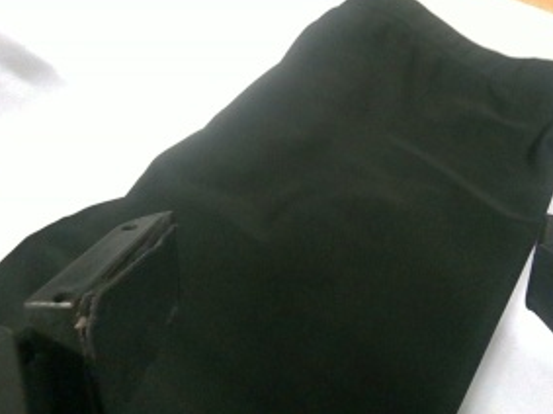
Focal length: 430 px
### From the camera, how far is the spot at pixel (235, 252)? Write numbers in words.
twenty centimetres

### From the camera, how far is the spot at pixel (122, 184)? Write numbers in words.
twenty-three centimetres

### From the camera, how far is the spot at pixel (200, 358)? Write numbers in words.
seventeen centimetres

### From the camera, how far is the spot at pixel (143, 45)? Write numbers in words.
thirty centimetres

